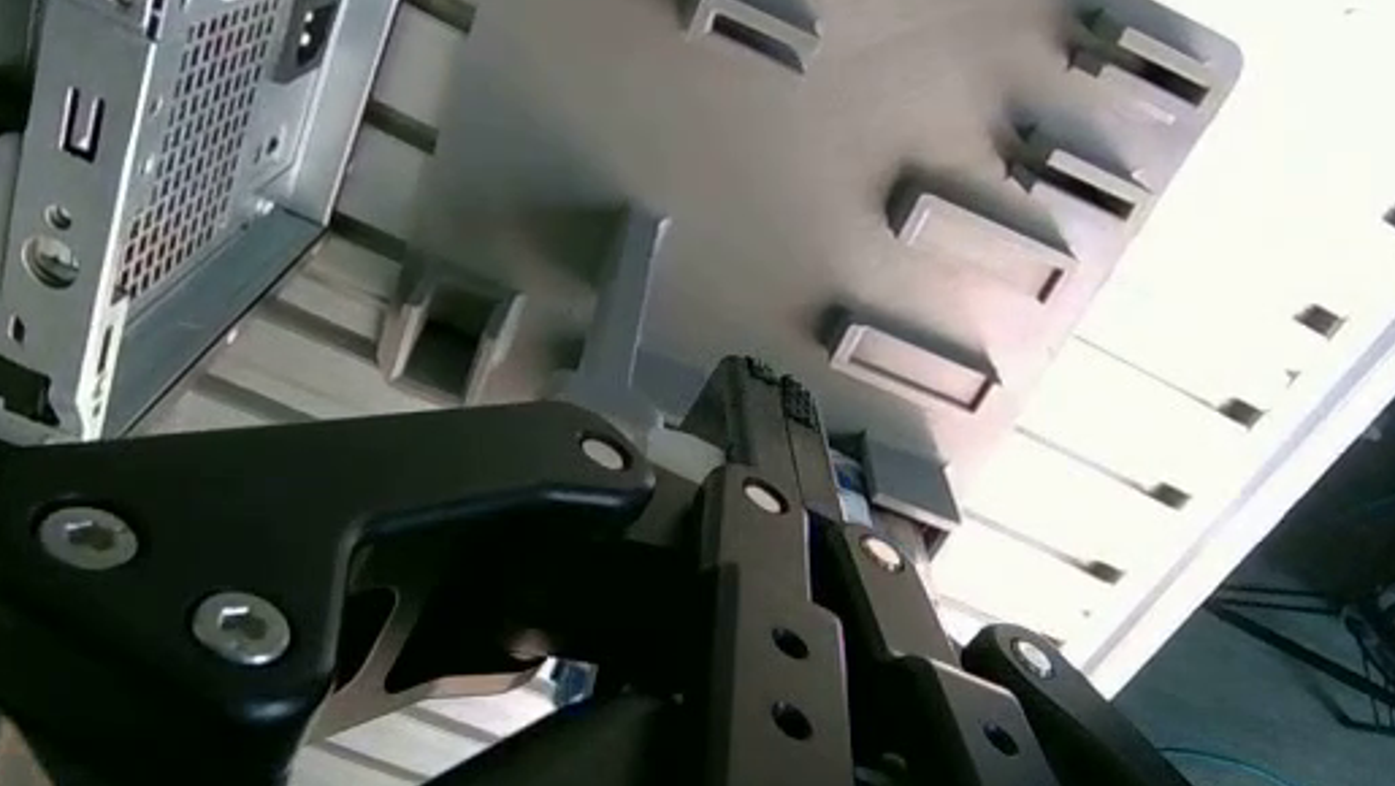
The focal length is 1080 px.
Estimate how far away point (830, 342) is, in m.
0.360
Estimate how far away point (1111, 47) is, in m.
0.296
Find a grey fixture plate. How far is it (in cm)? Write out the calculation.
Location: (962, 52)
Opposite edges: (462, 60), (1116, 254)
Size in the image = sqrt((1116 - 462)^2 + (254 - 60)^2) = 682 px
Physical size: about 21.6 cm
Depth = focal length * physical size / size in the image = 1080 * 21.6 / 682 = 34.2 cm
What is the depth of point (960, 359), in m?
0.365
